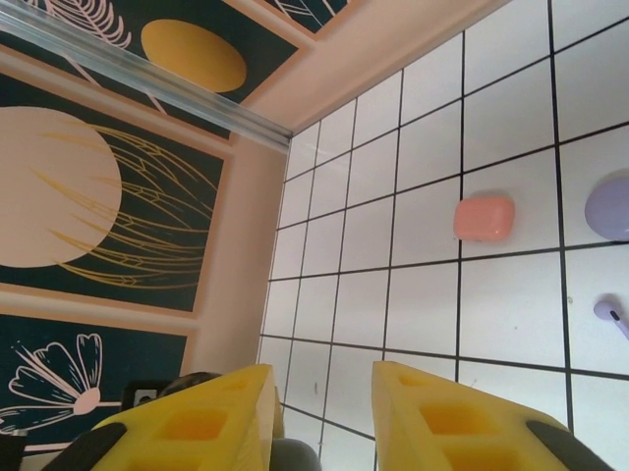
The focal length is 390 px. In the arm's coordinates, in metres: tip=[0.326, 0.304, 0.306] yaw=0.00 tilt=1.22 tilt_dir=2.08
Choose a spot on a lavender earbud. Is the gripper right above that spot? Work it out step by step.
Lavender earbud: pixel (607, 309)
Going straight down, the gripper lands: right of the picture
Offset right in the picture ≈ -0.017 m
Offset up in the picture ≈ 0.076 m
Picture right, in the arm's axes = (cos(yaw), sin(yaw)) = (cos(0.00), sin(0.00)) = (1.000, 0.000)
Picture up, in the arm's axes = (-sin(yaw), cos(yaw)) = (0.000, 1.000)
Move = offset right · picture right + offset up · picture up = -0.017 · (1.000, 0.000) + 0.076 · (0.000, 1.000) = (-0.017, 0.076) m
New position = tip + move = (0.326, 0.304) + (-0.017, 0.076) = (0.309, 0.380) m
Distance to move = √((-0.017)² + 0.076²) = 0.078 m
Lined up (within 0.02 m)? 0.078 ≥ 0.02, so no
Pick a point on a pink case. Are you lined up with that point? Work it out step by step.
Pink case: pixel (484, 220)
Going straight down, the gripper lands: right of the picture
Offset right in the picture ≈ -0.084 m
Offset up in the picture ≈ 0.183 m
Picture right, in the arm's axes = (cos(yaw), sin(yaw)) = (cos(0.00), sin(0.00)) = (1.000, 0.000)
Picture up, in the arm's axes = (-sin(yaw), cos(yaw)) = (0.000, 1.000)
Move = offset right · picture right + offset up · picture up = -0.084 · (1.000, 0.000) + 0.183 · (0.000, 1.000) = (-0.084, 0.183) m
New position = tip + move = (0.326, 0.304) + (-0.084, 0.183) = (0.242, 0.487) m
Distance to move = √((-0.084)² + 0.183²) = 0.201 m
Lined up (within 0.02 m)? 0.201 ≥ 0.02, so no
